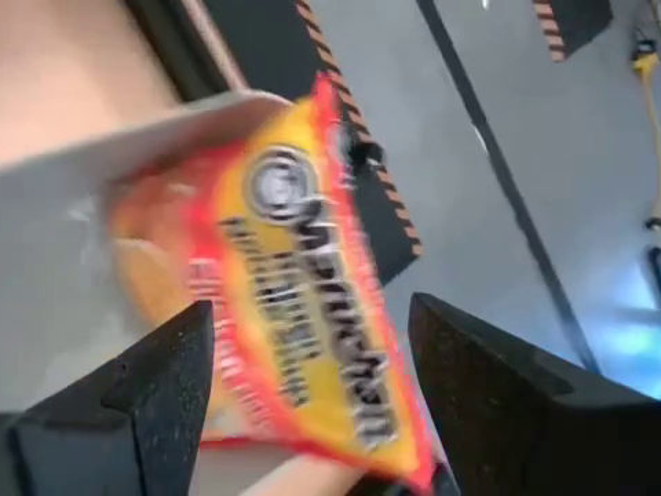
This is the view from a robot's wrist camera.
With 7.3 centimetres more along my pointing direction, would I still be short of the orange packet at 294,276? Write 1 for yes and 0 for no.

0

